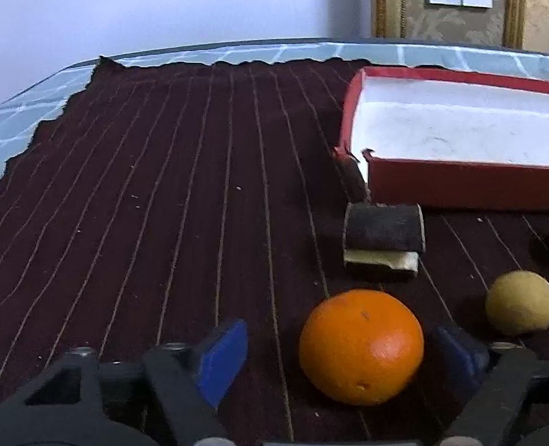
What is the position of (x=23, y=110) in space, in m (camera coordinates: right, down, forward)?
(-0.375, -0.160, 0.525)

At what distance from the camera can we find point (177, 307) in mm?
186

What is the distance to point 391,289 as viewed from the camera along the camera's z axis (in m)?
0.186

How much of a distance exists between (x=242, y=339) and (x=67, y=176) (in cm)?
24.8

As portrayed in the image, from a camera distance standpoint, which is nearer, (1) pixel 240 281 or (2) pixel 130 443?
(2) pixel 130 443

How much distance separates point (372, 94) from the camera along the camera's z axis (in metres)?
0.368

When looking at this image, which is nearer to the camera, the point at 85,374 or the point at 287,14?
the point at 85,374

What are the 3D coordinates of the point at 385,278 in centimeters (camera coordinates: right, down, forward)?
(5.2, 2.6, 19.2)

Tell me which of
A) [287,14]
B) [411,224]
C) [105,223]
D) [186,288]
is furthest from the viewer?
[287,14]

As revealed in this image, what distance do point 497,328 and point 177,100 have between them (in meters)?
0.388

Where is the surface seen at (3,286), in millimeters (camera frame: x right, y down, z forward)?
(-159, 35, 206)

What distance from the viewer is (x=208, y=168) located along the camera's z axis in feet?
0.977

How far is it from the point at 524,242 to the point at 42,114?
55.6 cm

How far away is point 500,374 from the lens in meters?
0.078

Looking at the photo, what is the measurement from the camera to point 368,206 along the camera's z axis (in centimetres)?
18.7

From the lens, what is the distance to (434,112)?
0.351 metres

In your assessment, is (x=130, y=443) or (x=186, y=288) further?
(x=186, y=288)

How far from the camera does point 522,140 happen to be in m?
0.295

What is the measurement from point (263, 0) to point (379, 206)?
0.870 meters

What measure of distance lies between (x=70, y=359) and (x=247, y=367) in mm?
80

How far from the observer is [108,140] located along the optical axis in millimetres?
367

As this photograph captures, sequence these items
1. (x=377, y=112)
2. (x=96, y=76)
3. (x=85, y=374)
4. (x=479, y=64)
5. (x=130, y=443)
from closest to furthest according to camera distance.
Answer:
(x=130, y=443) < (x=85, y=374) < (x=377, y=112) < (x=479, y=64) < (x=96, y=76)

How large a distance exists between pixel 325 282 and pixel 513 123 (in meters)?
0.258
